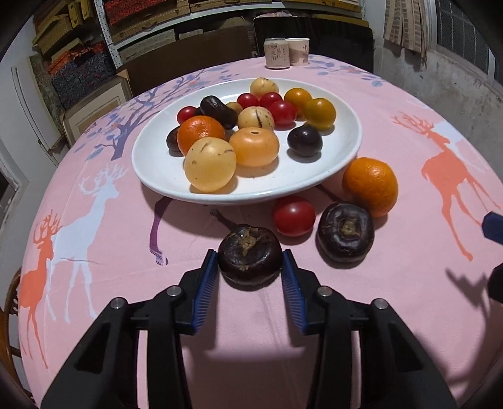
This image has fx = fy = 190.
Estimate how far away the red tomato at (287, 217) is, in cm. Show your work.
Physical size ≈ 2.9 cm
Edges: (273, 221), (314, 211)
Size in the image = √((314 − 273)² + (221 − 211)²) = 42 px
Depth = focal length × physical size ÷ size in the image = 190 × 2.9 ÷ 42 = 13.1 cm
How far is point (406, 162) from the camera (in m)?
0.17
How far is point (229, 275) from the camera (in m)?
0.11
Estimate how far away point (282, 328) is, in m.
0.10
